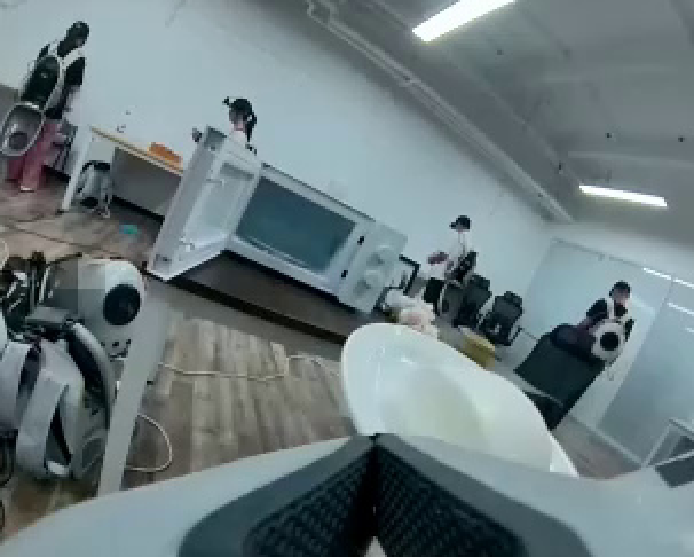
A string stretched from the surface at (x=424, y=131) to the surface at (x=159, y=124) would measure 321 cm.
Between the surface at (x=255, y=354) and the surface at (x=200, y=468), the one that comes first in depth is the surface at (x=200, y=468).
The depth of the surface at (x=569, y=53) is 293 cm.
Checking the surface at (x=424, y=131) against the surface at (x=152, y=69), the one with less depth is the surface at (x=152, y=69).
